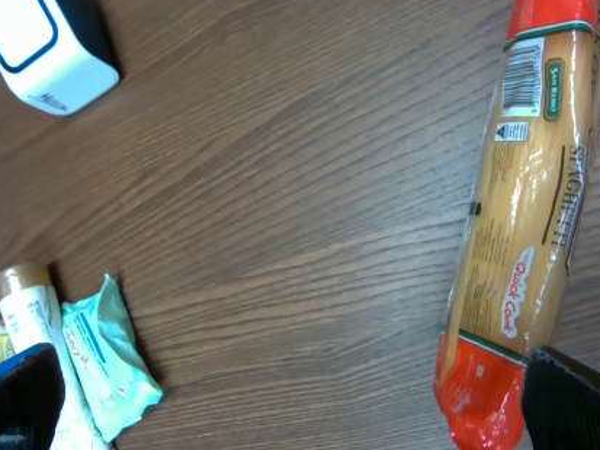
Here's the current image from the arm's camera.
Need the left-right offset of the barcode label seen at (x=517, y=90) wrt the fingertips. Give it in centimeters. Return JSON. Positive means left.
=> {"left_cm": -13.0}
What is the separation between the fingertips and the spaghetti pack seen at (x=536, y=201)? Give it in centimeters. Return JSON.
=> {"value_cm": 21.4}
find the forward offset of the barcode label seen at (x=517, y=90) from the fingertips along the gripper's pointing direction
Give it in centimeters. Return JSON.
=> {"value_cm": 20.3}
